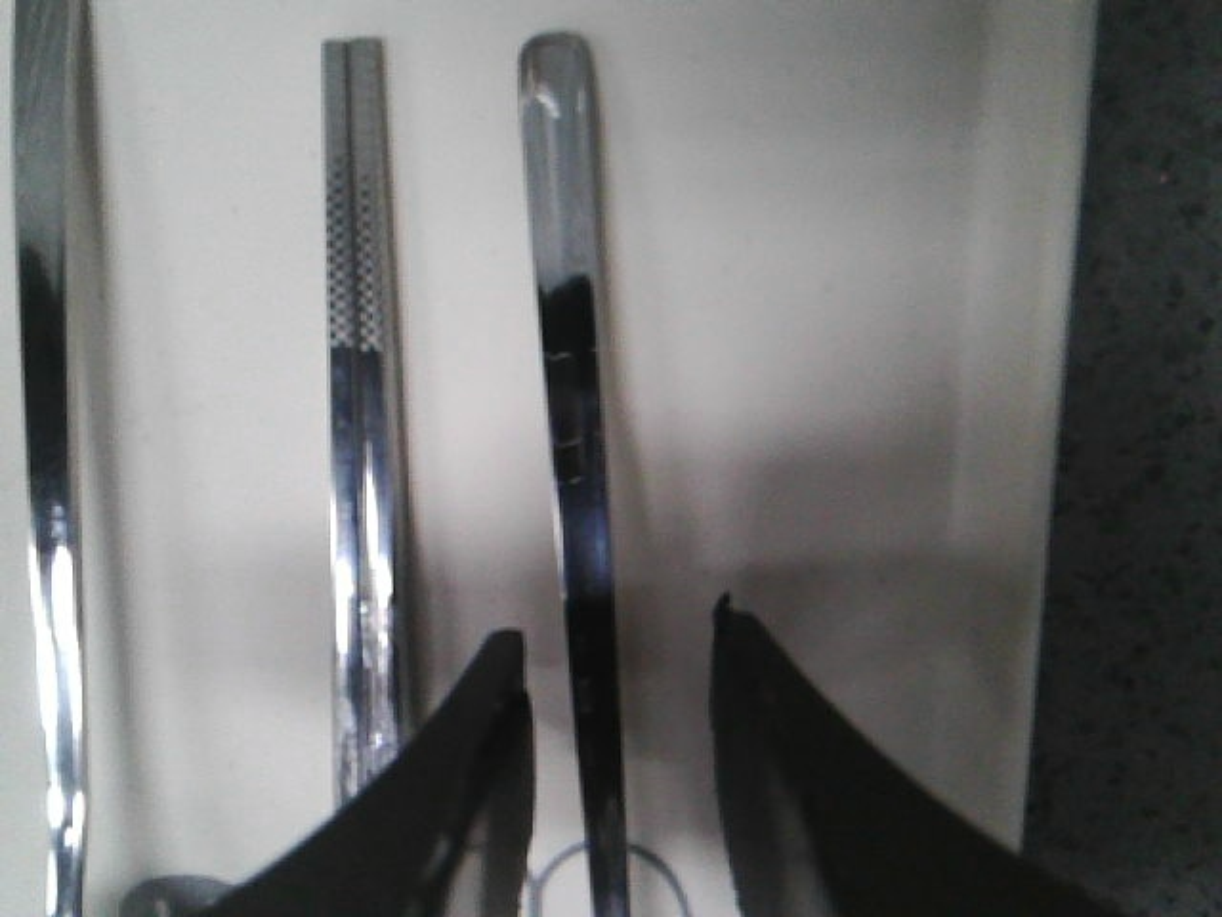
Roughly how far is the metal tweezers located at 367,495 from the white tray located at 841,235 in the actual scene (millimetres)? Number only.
74
